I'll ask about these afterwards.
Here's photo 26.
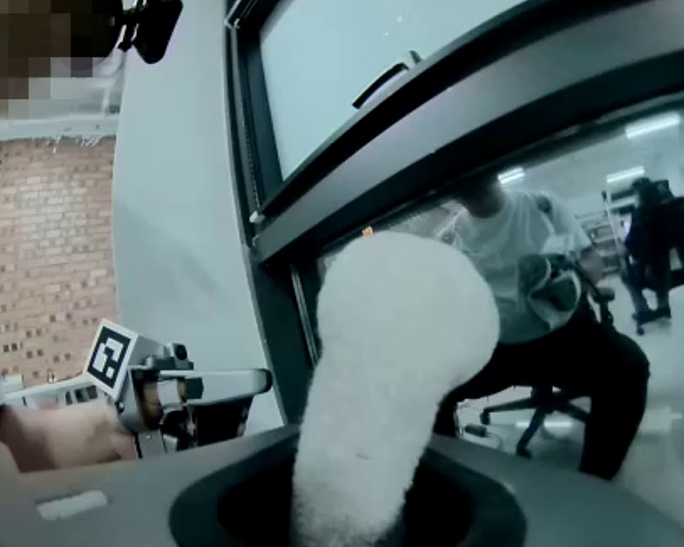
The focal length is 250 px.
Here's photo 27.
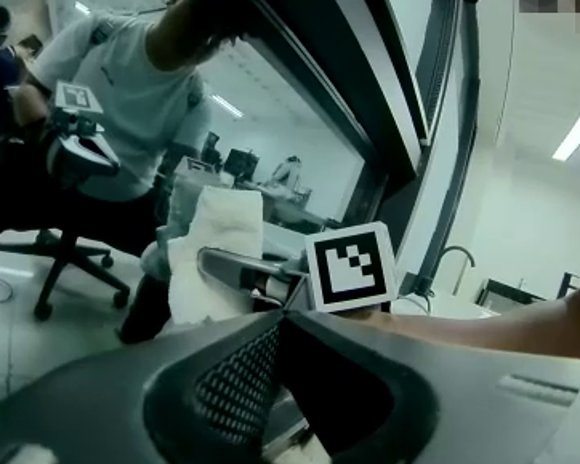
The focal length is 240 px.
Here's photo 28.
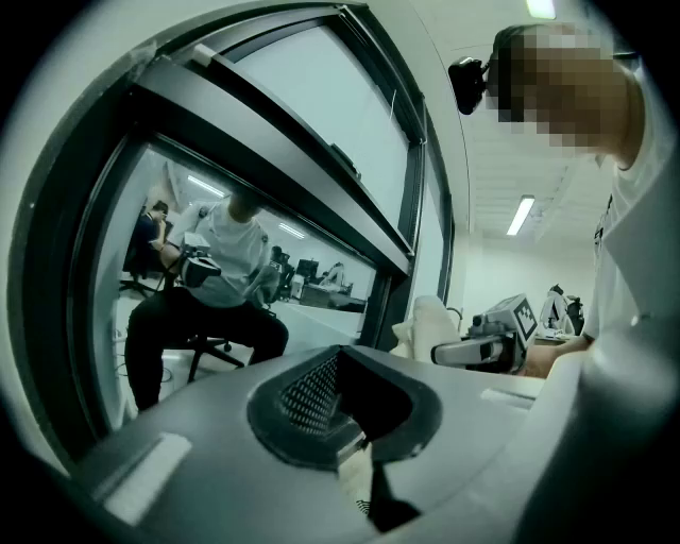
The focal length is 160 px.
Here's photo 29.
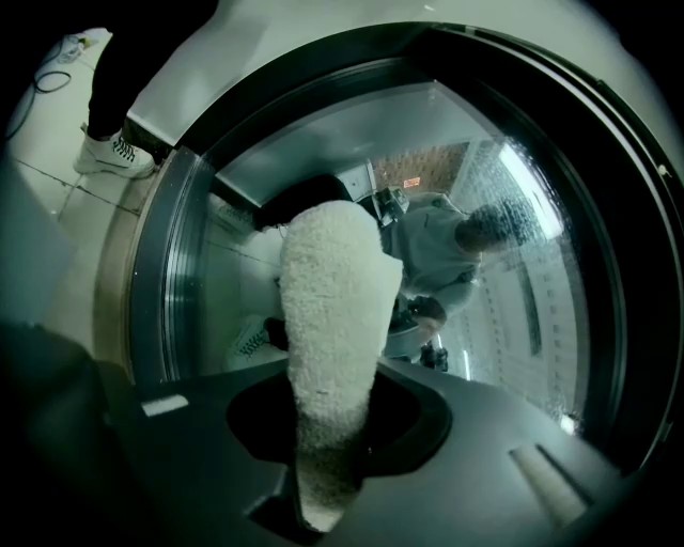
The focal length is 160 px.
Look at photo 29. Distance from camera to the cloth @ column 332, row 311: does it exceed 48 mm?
yes
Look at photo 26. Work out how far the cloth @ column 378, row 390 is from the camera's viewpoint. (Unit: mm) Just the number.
67
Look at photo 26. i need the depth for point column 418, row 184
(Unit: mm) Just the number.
323
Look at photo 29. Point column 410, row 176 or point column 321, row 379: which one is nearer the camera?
point column 321, row 379
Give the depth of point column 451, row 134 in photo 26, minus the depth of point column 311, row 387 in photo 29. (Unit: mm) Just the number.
169
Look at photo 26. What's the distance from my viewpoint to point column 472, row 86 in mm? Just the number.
213
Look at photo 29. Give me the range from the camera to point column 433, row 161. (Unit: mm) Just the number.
2020
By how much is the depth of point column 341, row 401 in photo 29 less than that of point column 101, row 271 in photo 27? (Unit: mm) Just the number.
834
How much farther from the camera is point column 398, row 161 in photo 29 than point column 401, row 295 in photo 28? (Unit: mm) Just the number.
1352
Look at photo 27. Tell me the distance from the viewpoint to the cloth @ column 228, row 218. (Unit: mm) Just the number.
259
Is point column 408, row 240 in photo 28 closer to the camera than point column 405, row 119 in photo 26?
no
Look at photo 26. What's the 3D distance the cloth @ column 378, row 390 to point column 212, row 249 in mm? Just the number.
551
